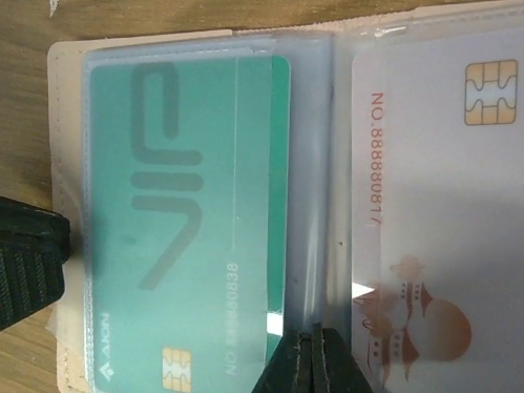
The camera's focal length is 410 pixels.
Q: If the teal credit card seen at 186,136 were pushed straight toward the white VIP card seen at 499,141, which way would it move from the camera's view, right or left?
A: right
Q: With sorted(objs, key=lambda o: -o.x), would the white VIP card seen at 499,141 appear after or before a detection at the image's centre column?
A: before
